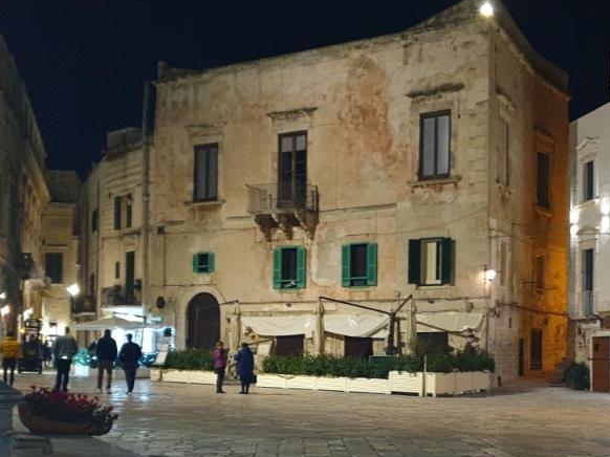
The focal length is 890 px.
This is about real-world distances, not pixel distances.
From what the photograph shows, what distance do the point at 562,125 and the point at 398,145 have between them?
8147 millimetres

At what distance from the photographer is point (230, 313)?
3255 centimetres

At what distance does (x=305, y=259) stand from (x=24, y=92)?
597 inches

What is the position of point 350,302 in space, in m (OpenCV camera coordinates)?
(1.54, 2.48, 29.67)

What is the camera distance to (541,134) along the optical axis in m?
32.2

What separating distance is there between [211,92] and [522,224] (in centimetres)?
1268

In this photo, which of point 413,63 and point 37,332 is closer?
point 413,63

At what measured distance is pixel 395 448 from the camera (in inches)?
432

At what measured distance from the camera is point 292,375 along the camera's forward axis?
83.3 ft

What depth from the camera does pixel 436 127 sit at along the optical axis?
96.8 ft

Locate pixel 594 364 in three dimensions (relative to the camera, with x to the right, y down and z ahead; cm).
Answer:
(910, 423, 2691)

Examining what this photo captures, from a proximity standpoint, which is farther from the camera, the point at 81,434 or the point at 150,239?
the point at 150,239

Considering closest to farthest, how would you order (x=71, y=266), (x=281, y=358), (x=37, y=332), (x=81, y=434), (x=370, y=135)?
1. (x=81, y=434)
2. (x=281, y=358)
3. (x=370, y=135)
4. (x=37, y=332)
5. (x=71, y=266)

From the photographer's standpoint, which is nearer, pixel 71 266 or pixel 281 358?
pixel 281 358

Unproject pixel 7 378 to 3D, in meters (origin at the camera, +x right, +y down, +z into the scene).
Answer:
(-7.43, 3.81, 22.75)

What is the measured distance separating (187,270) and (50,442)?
2697 centimetres

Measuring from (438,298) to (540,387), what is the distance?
4.43m

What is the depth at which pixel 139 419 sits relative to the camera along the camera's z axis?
1449 cm

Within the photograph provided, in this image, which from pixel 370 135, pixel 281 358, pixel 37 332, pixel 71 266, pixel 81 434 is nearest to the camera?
pixel 81 434

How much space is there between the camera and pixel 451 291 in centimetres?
2809

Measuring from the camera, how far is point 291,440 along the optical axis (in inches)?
452

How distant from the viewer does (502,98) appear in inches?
1146

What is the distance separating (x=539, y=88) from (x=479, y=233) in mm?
7785
